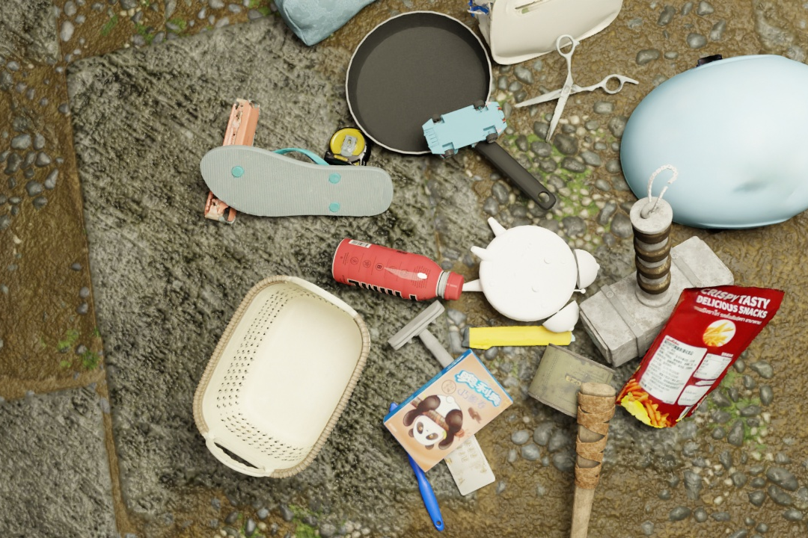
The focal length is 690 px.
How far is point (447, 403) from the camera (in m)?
0.890
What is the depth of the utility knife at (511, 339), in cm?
93.1
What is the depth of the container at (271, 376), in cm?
90.9
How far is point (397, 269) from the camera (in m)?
0.899
